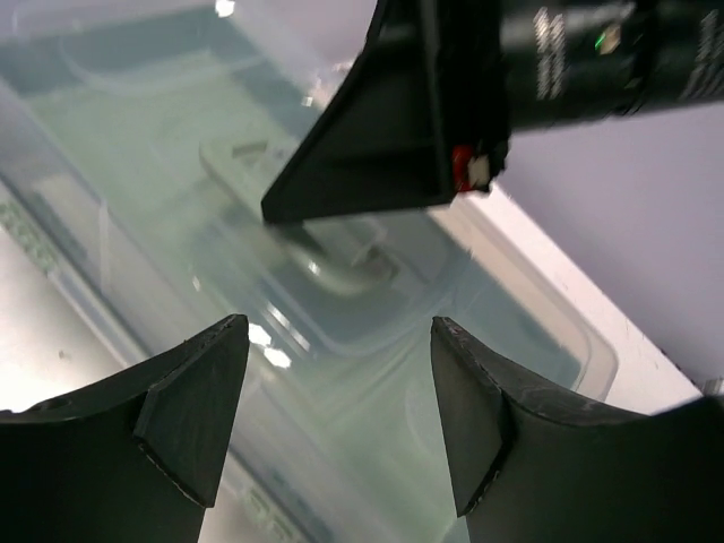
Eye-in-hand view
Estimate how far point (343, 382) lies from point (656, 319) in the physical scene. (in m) 0.667 m.
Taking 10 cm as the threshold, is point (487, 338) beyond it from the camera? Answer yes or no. Yes.
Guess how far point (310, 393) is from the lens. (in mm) 205 mm.
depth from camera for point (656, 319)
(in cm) 67.9 cm.
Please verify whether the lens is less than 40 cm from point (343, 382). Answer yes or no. Yes.
